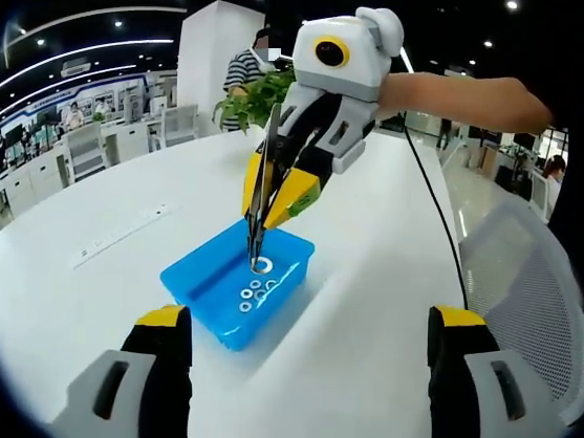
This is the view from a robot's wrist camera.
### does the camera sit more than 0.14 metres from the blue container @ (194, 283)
yes

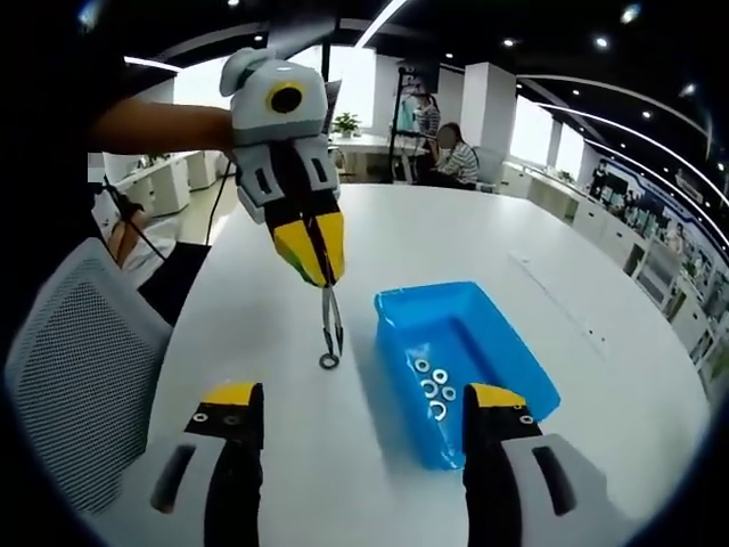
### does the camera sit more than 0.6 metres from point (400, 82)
yes

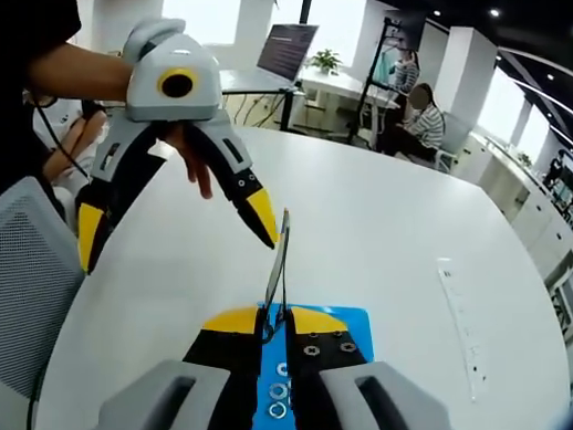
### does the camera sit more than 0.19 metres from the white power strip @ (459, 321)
yes

